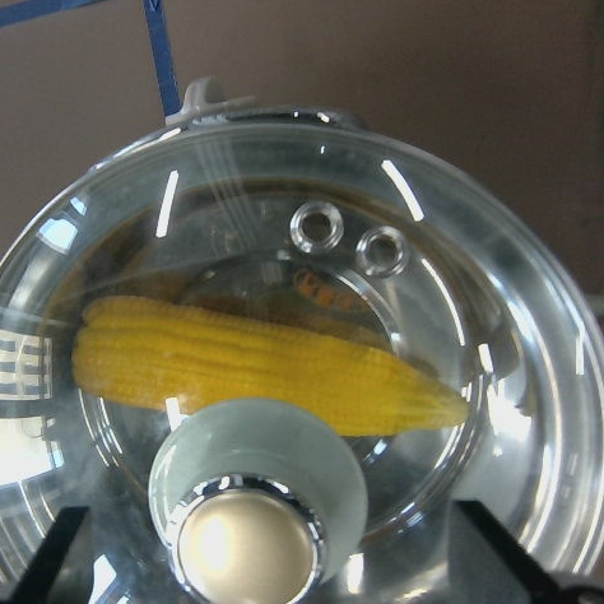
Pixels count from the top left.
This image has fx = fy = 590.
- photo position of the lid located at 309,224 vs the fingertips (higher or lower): higher
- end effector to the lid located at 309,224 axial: 90 mm
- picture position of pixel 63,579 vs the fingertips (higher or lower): lower
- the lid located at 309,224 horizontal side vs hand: right
